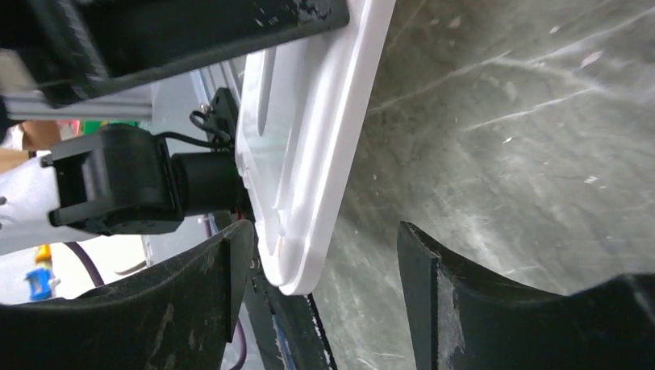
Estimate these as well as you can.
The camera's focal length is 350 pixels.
farther from lens, pixel (573,253) or pixel (51,193)	pixel (51,193)
depth reading for pixel (501,234)	17.1 centimetres
camera range to pixel (478,272)	8.5 centimetres
pixel (511,243) vs pixel (25,193) farther	pixel (25,193)
pixel (429,44) camera depth	19.2 centimetres
